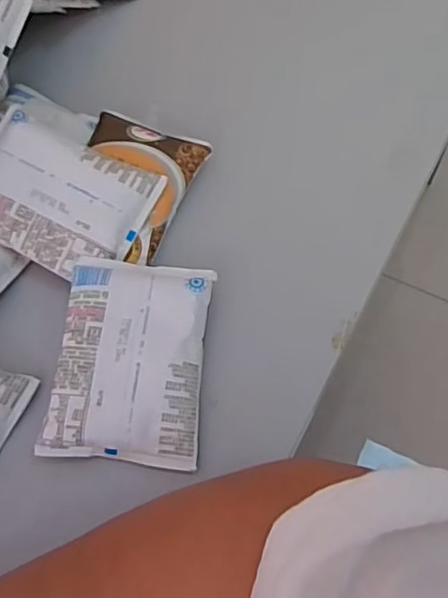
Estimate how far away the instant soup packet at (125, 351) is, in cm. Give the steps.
Endpoints: (135, 265), (115, 460)
True size ≈ 12.7 cm
Size in the image = √((135 - 115)² + (460 - 265)²) = 196 px
Focal length ≈ 580 px
Distance from the camera = focal length × true size / size in the image = 580 × 12.7 / 196 = 37.6 cm
